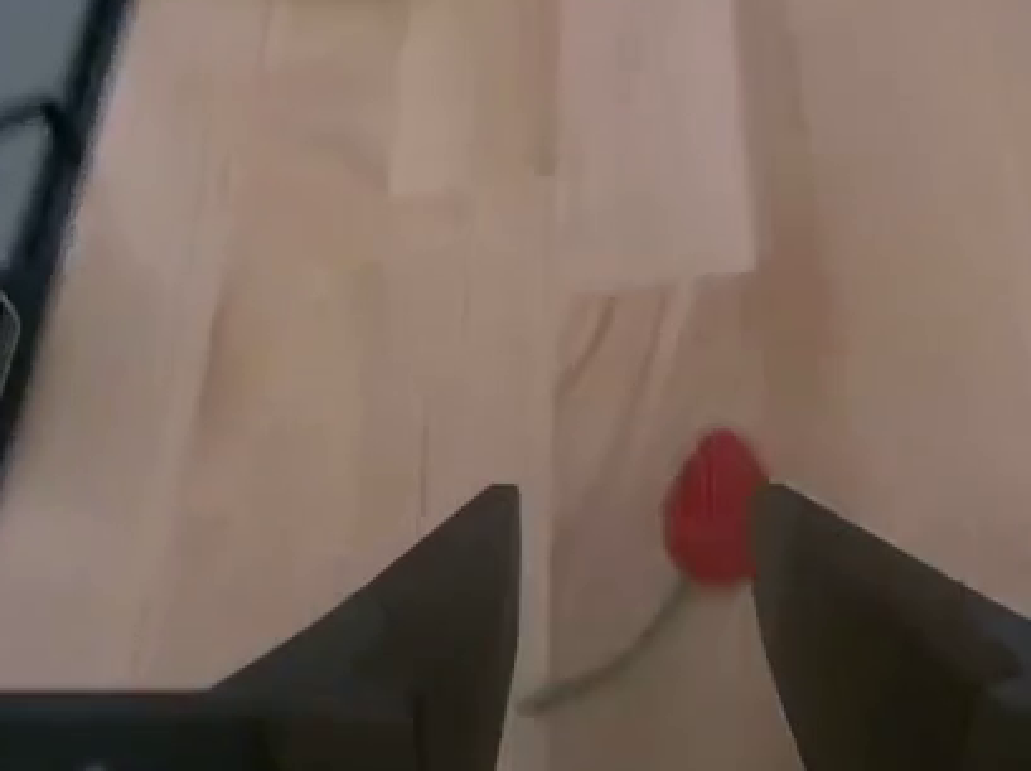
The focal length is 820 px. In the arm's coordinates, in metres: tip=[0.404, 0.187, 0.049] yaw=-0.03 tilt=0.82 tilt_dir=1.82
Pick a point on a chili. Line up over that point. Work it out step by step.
Chili: pixel (714, 512)
Going straight down, the gripper lands at: (706, 578)
Gap right in the image: about 0.003 m
Gap up in the image: about 0.011 m
Image right, in the arm's axes = (cos(yaw), sin(yaw)) = (cos(-0.03), sin(-0.03)) = (1.000, -0.030)
Image up, in the arm's axes = (-sin(yaw), cos(yaw)) = (0.030, 1.000)
Move = gap right * image right + gap up * image up = 0.003 * (1.000, -0.030) + 0.011 * (0.030, 1.000) = (0.003, 0.011) m
New position = tip + move = (0.404, 0.187) + (0.003, 0.011) = (0.407, 0.198) m
Distance to move = sqrt(0.003^2 + 0.011^2) = 0.011 m
Lined up before the move (within 0.02 m)? 0.011 < 0.02, so yes
